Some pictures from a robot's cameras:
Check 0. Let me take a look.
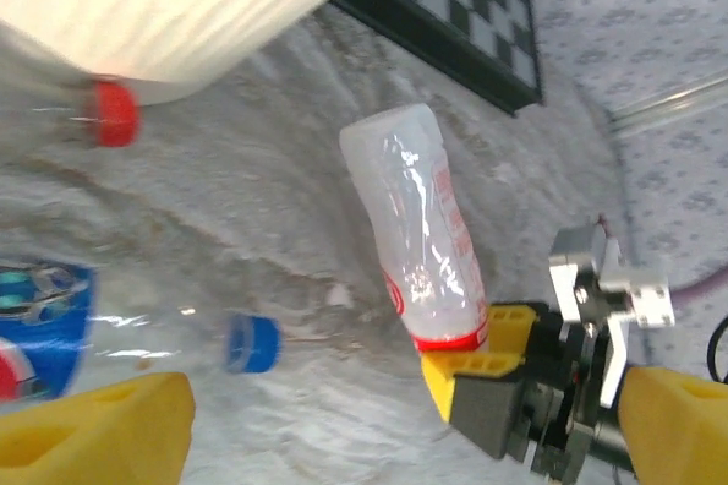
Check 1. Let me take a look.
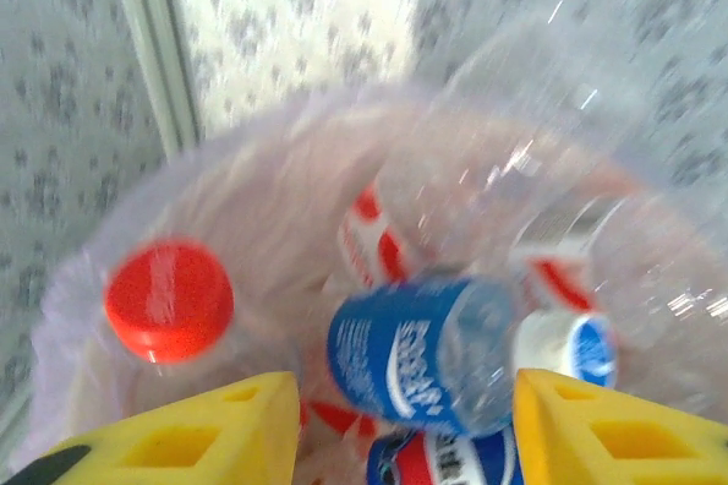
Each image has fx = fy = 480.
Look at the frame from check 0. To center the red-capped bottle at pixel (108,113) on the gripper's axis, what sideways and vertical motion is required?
0.139 m to the left and 0.019 m up.
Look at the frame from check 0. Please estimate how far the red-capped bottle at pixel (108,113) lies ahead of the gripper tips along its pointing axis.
0.152 m along the approach axis.
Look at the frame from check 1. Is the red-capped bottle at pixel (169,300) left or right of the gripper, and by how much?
About 0.059 m to the left.
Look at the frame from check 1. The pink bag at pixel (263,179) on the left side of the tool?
yes
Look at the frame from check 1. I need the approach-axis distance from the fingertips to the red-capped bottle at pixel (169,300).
The red-capped bottle at pixel (169,300): 0.029 m.
